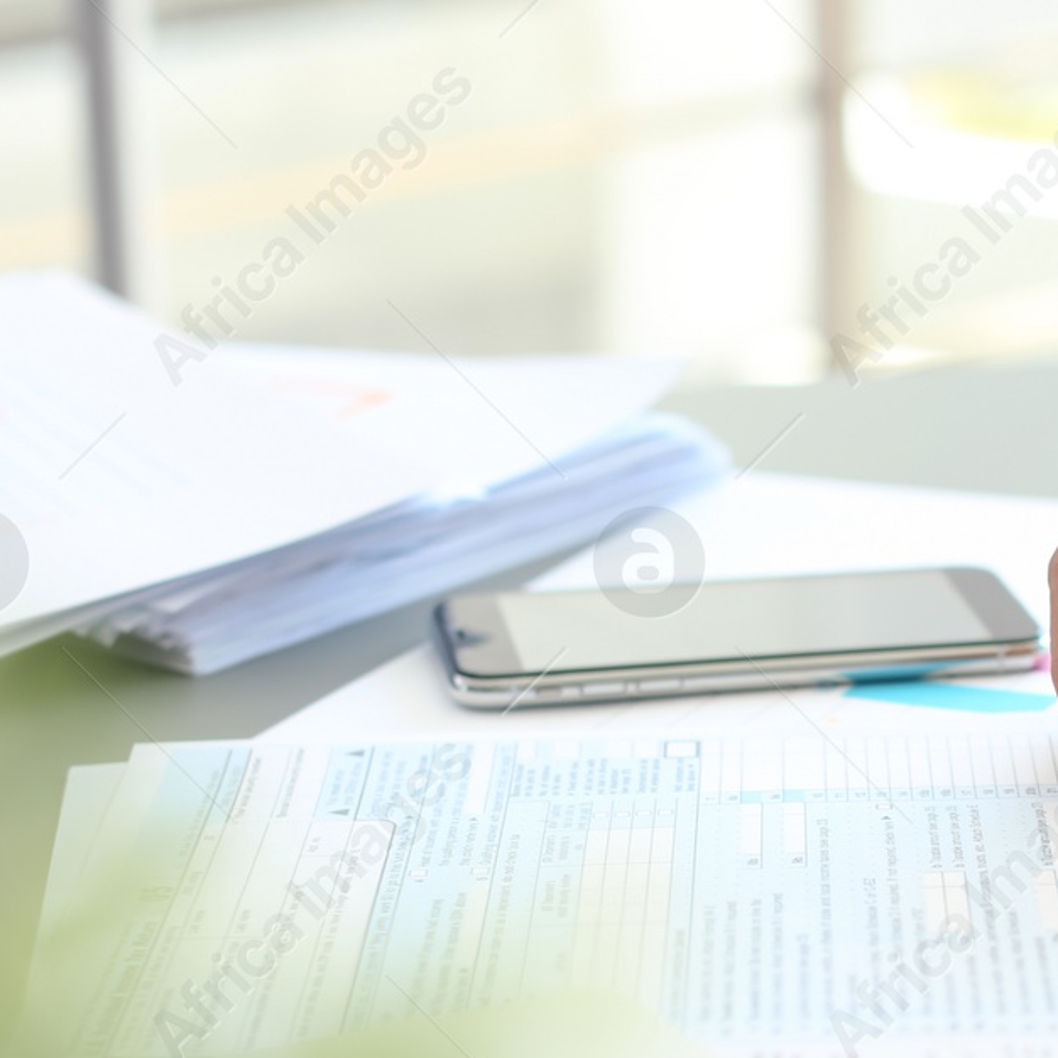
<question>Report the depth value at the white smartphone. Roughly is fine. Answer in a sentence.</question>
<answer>It's roughly 74cm from the lens.</answer>
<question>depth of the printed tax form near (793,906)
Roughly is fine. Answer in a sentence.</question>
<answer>It's roughly 61cm from the lens.</answer>
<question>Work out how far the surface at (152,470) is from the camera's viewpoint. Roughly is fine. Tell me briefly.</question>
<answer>Roughly 78cm from the viewpoint.</answer>
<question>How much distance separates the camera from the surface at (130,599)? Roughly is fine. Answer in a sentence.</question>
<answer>The surface at (130,599) sits about 74cm away.</answer>
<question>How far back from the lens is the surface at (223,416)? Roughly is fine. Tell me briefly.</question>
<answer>Estimated at 81cm.</answer>
